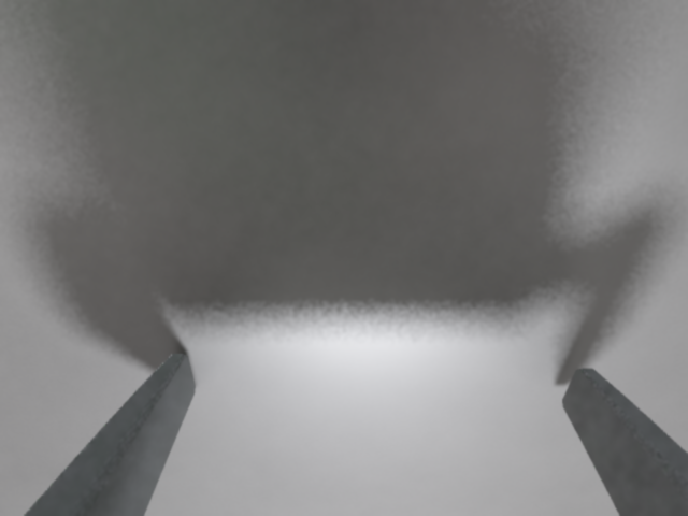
Pixel (492, 502) has a depth from the camera of 0.132 meters.
The camera sees pixel (565, 453) at a depth of 0.118 meters.
In the comparison between pixel (47, 41) and pixel (330, 414), the closer to the camera is pixel (47, 41).
The z-distance from the camera to pixel (428, 431) is 0.111 meters.
Pixel (636, 373) has a depth from the camera of 0.101 meters.
In camera coordinates, pixel (123, 383) has a depth of 0.099 meters.
Straight-line distance, pixel (123, 383) to pixel (47, 41): 0.080 meters.
